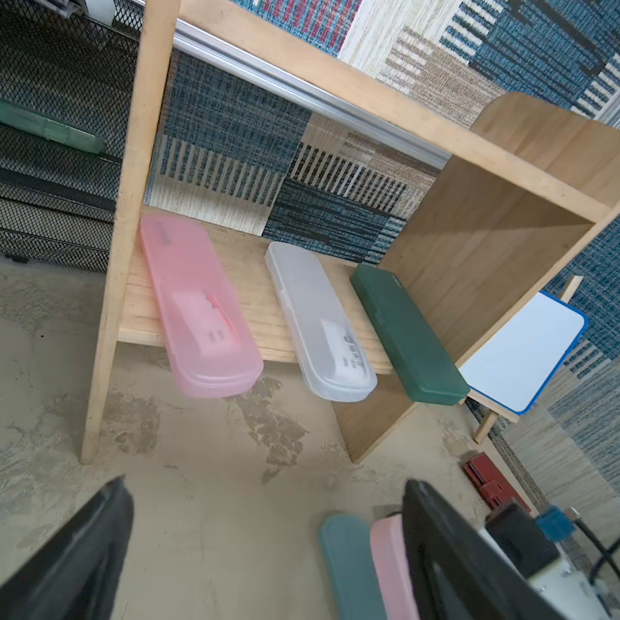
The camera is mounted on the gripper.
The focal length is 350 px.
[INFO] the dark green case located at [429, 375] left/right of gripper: right
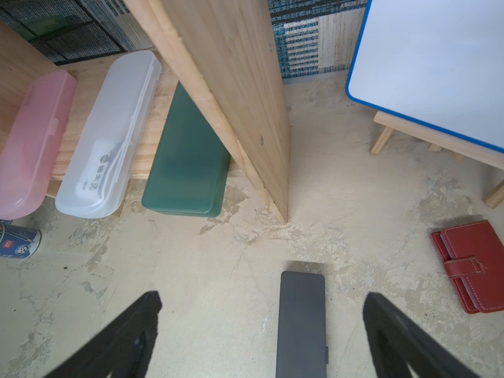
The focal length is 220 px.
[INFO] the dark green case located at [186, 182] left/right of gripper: left
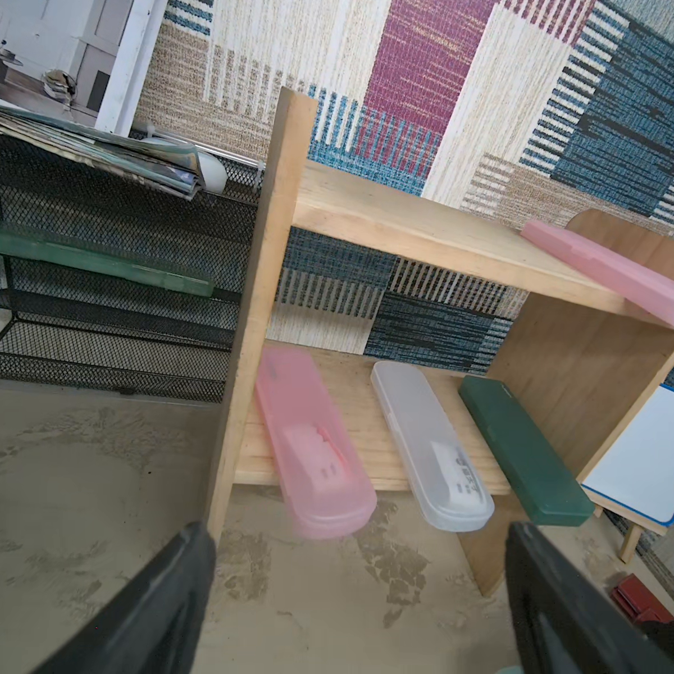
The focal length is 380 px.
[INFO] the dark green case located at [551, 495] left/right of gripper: right
